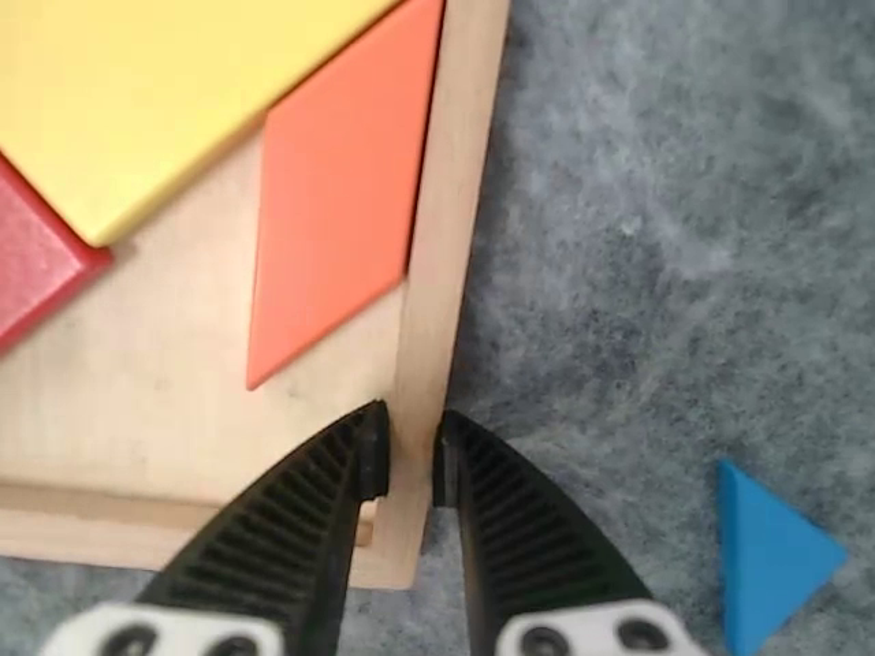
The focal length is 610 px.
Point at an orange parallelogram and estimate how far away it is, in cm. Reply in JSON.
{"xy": [343, 205], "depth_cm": 10.5}
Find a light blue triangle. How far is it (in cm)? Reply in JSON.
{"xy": [767, 554], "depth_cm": 13.1}
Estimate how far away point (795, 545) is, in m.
0.13
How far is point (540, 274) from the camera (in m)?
0.12
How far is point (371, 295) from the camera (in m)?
0.11
